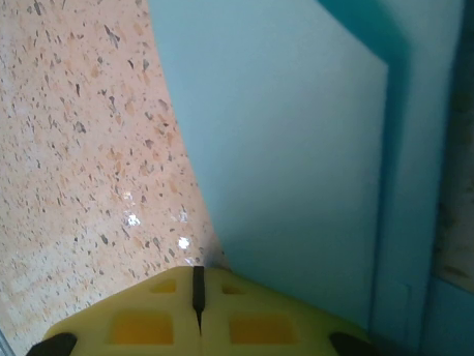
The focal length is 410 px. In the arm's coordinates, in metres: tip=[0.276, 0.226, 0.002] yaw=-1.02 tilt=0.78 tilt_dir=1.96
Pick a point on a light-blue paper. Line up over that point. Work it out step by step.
Light-blue paper: pixel (299, 124)
Spot straight below the gripper: (206, 286)
Error right in the image ~ 0.022 m
Error up in the image ~ 0.044 m
Image right, in the arm's axes = (cos(yaw), sin(yaw)) = (cos(-1.02), sin(-1.02)) = (0.523, -0.852)
Image up, in the arm's axes = (-sin(yaw), cos(yaw)) = (0.852, 0.523)
Move = error right * image right + error up * image up = 0.022 * (0.523, -0.852) + 0.044 * (0.852, 0.523) = (0.049, 0.004) m
Target = tip + move = (0.276, 0.226) + (0.049, 0.004) = (0.325, 0.230) m
Distance to move = sqrt(0.049**2 + 0.004**2) = 0.049 m
Lined up before moving (within 0.02 m)? 0.049 >= 0.02, so no
